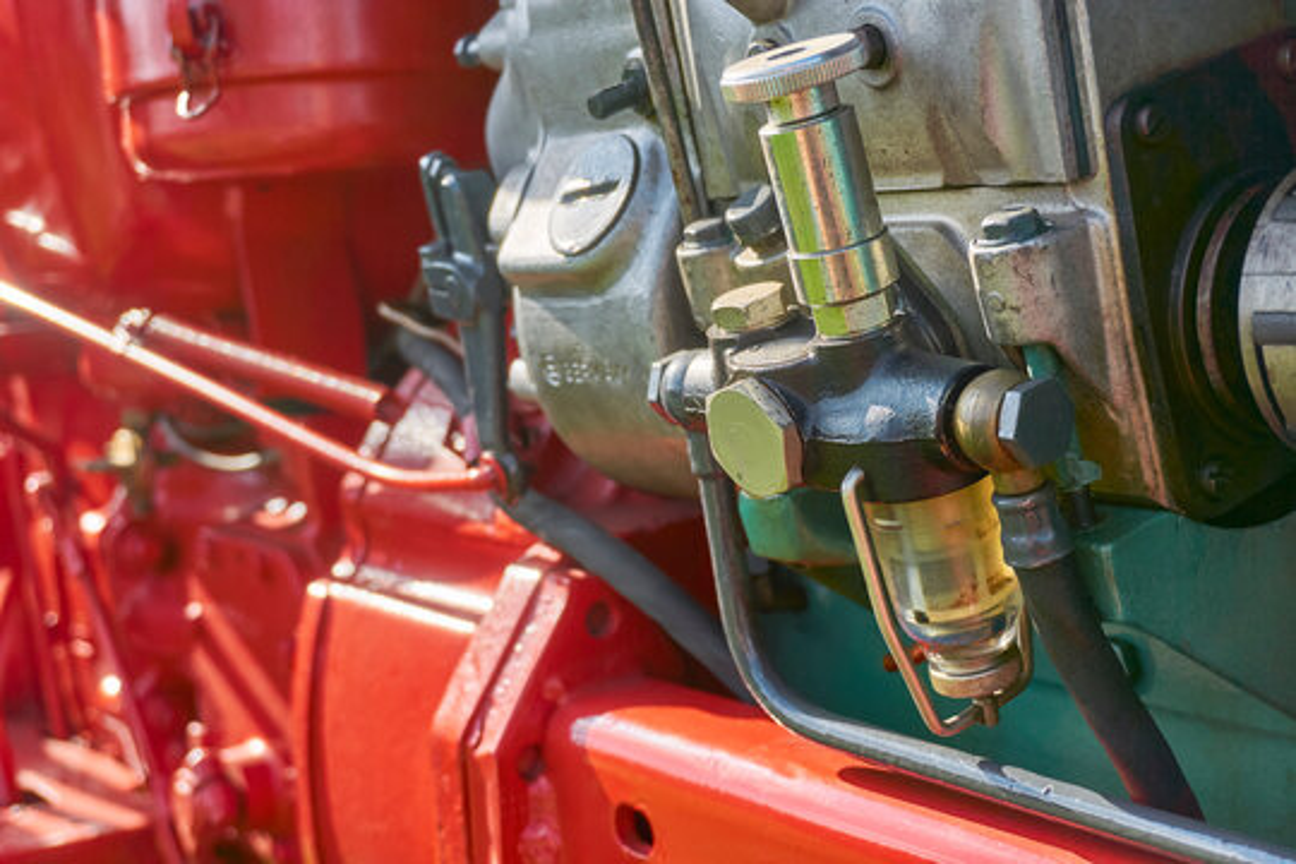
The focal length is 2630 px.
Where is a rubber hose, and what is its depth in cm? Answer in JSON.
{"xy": [1105, 687], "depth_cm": 56.4}
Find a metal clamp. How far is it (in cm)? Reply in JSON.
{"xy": [894, 630], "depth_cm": 56.8}
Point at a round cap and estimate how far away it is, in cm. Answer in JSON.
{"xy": [793, 68], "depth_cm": 53.0}
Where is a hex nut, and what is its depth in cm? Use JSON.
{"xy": [754, 438], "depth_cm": 56.7}
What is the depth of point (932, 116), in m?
0.56
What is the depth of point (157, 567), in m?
1.05
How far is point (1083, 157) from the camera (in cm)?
53.7
